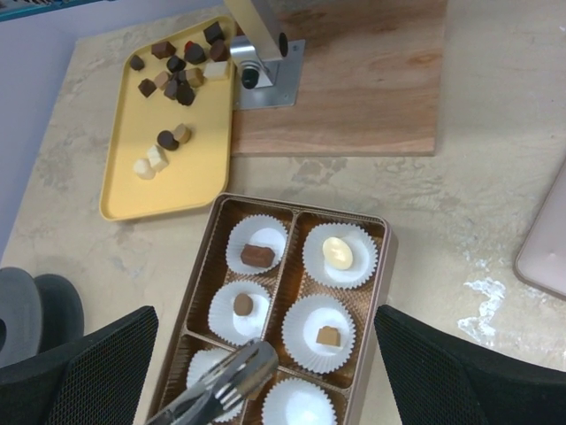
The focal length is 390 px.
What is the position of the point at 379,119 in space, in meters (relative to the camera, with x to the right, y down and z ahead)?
(0.109, -0.105, 0.439)

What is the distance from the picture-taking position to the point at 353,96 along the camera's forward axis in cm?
46.2

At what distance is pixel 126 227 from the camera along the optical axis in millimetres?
563

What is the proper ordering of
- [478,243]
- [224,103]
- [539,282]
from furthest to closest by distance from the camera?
[224,103] → [478,243] → [539,282]

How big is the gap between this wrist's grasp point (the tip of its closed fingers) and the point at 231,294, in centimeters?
30.1

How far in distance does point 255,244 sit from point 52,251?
0.385 meters

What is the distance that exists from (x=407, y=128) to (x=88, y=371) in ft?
1.319

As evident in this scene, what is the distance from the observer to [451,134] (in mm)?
413

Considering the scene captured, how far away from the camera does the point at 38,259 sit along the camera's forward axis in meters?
0.625

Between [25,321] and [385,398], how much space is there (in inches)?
18.16

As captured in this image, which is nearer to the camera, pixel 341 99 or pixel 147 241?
pixel 341 99

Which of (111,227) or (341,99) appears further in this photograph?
(111,227)

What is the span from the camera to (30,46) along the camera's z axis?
720mm

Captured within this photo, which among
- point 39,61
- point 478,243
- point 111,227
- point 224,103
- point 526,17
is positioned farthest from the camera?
point 39,61

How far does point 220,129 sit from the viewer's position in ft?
1.712

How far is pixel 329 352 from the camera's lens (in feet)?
1.246

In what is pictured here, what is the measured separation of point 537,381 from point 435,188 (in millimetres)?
362

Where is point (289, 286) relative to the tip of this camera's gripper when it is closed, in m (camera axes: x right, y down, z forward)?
(0.013, 0.040, 0.260)

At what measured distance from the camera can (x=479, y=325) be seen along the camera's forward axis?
1.149ft

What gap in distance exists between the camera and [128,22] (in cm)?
71.9

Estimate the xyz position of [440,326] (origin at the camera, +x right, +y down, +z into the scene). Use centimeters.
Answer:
(14.8, 10.7, 36.2)

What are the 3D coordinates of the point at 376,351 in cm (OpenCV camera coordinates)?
(9.1, 13.6, 37.4)

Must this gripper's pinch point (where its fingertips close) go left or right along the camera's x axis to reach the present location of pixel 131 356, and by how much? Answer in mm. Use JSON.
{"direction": "left", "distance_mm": 40}

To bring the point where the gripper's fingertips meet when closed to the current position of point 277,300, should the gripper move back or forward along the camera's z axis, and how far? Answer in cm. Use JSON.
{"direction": "forward", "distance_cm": 24.4}

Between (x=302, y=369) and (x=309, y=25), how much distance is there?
435mm

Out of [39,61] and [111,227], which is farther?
[39,61]
